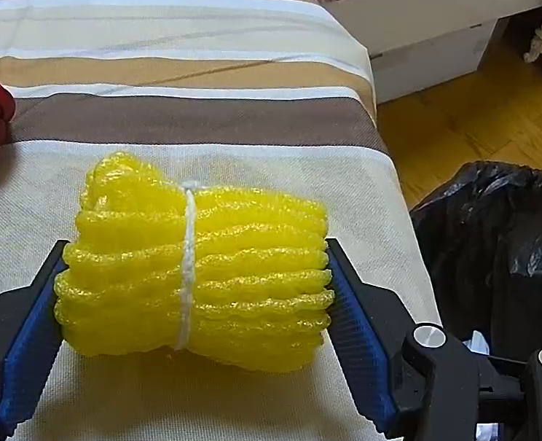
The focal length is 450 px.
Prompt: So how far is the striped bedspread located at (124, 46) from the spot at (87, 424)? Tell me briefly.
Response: Roughly 178 mm in a straight line.

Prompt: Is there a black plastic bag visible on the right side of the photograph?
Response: Yes, a black plastic bag is visible on the right side.

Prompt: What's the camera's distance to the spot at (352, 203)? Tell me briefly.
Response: Somewhere near 174 mm.

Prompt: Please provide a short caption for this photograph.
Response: Tied yellow netting bundle between gripper fingers

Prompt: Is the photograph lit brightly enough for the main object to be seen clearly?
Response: Yes, the lighting is sufficient for the main object to be seen clearly.

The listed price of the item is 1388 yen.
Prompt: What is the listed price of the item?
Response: 1388 yen

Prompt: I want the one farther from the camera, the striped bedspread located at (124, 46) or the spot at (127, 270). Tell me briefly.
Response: The farther one is the striped bedspread located at (124, 46).

